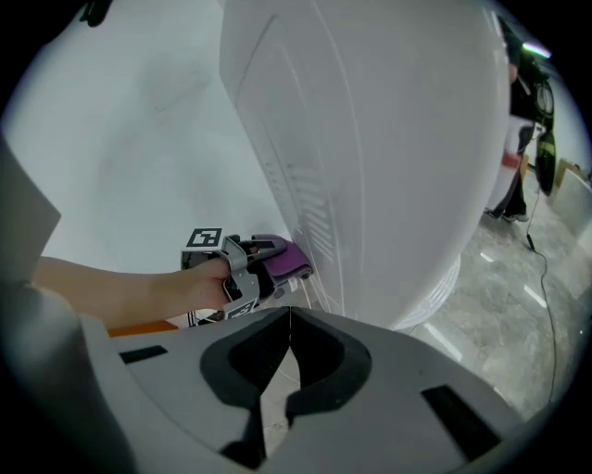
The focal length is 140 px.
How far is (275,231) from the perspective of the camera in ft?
1.952

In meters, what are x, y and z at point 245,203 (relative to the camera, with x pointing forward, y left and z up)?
(0.481, 0.184, 0.121)

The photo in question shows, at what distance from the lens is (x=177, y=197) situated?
1.188 feet

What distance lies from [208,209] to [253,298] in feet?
1.276

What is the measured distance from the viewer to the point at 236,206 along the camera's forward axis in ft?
1.548

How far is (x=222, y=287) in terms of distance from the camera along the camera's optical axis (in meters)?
0.177

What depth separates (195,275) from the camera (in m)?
0.161

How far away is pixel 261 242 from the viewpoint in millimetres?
259

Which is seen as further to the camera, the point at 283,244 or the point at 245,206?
the point at 245,206

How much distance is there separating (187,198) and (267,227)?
12.31 inches

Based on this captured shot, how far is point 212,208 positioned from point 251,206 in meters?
0.139

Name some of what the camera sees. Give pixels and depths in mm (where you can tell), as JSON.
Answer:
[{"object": "dispenser", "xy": [389, 167]}, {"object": "cloth", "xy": [289, 256], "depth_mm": 273}]

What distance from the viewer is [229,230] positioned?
0.497m

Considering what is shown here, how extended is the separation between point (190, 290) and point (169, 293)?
0.028m

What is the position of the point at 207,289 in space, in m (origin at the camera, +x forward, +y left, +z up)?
(0.161, 0.118, -0.070)

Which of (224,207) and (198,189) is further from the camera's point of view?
(224,207)

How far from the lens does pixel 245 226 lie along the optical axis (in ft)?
1.708

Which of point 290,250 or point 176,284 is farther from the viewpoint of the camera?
point 290,250
